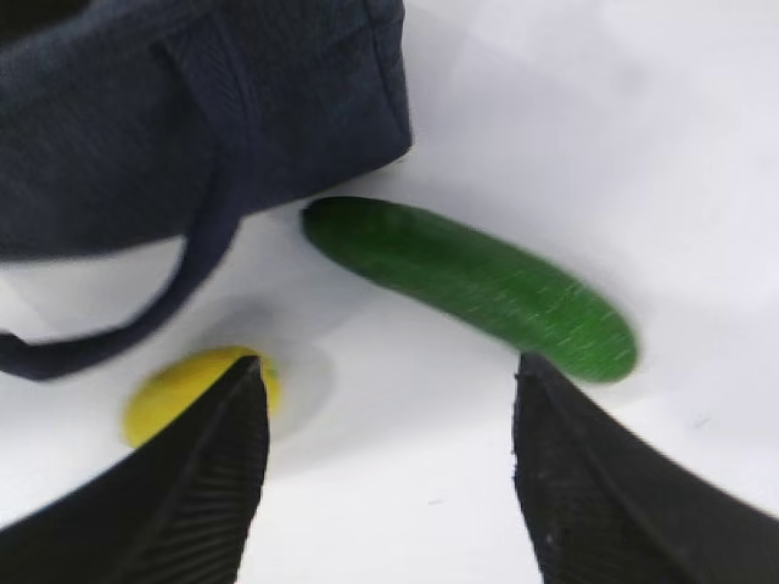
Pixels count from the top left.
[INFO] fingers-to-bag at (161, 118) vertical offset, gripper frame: 38 mm up
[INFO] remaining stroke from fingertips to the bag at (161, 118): 96 mm
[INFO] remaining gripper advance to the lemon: 112 mm
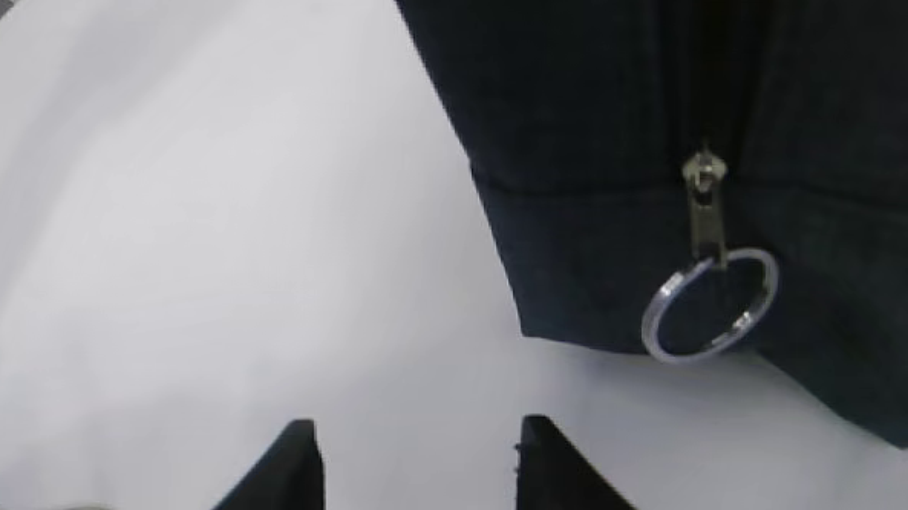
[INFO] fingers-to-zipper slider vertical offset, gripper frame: 43 mm up
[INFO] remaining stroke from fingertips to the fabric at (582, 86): 22 mm
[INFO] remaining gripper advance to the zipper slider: 24 mm
